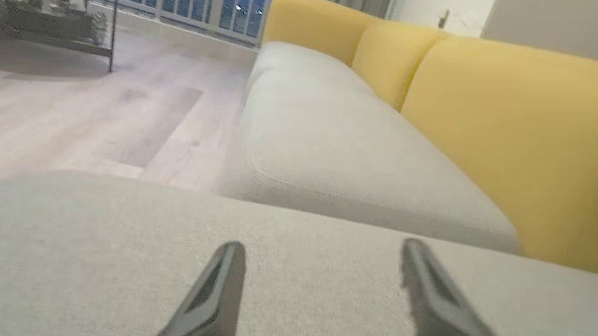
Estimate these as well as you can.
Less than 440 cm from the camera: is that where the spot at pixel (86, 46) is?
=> Yes.
